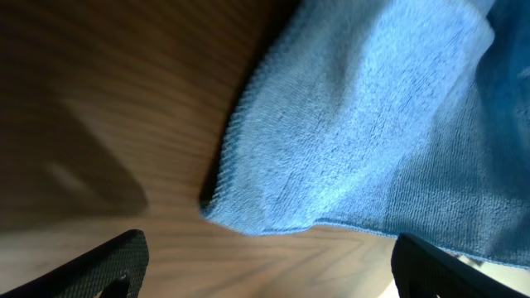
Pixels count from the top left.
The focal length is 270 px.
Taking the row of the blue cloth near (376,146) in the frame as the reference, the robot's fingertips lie below it.
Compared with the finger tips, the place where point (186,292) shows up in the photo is lower.
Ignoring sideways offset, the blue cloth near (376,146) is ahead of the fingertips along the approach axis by 98 mm.
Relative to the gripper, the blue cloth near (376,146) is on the right.
